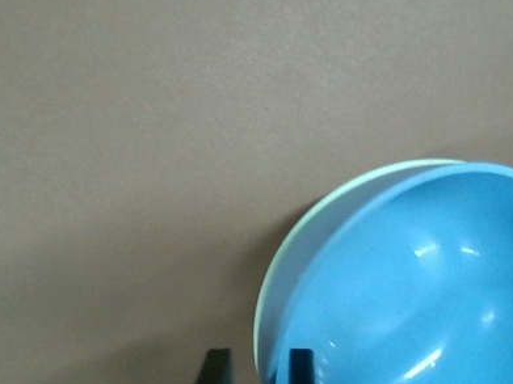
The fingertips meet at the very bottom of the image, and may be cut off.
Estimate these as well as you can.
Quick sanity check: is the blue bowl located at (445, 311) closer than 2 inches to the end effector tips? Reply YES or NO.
NO
